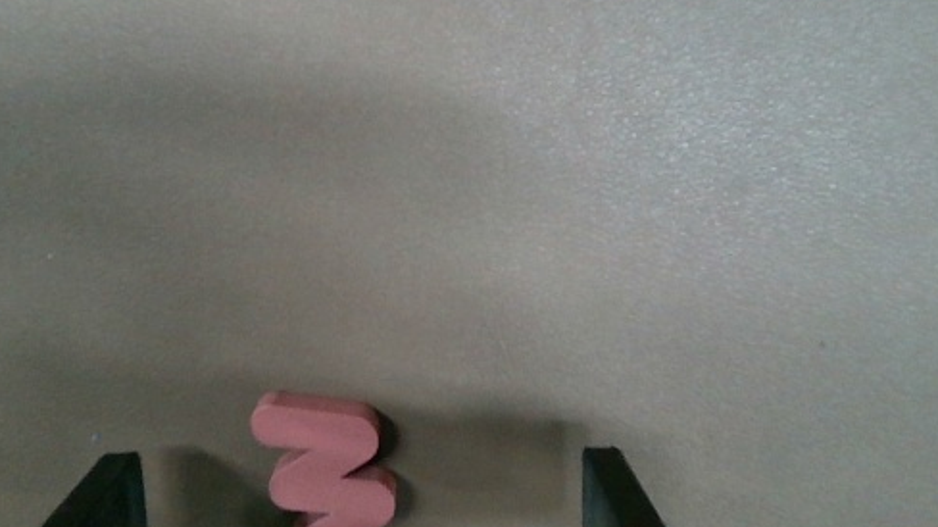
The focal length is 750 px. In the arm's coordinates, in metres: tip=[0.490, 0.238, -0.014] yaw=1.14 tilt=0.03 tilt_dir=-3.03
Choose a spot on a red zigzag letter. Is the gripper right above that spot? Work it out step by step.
Red zigzag letter: at (327, 474)
Spot straight below the gripper: (364, 460)
Error right in the picture ~ -0.007 m
Error up in the picture ~ 0.003 m
Picture right, in the arm's axes = (cos(yaw), sin(yaw)) = (cos(1.14), sin(1.14)) = (0.418, 0.909)
Picture up, in the arm's axes = (-sin(yaw), cos(yaw)) = (-0.909, 0.418)
Move = error right * picture right + error up * picture up = -0.007 * (0.418, 0.909) + 0.003 * (-0.909, 0.418) = (-0.006, -0.005) m
Target = tip + move = (0.490, 0.238) + (-0.006, -0.005) = (0.484, 0.233) m
Length of the move = sqrt((-0.006)**2 + (-0.005)**2) = 0.008 m
Lined up (within 0.02 m)? 0.008 < 0.02, so yes
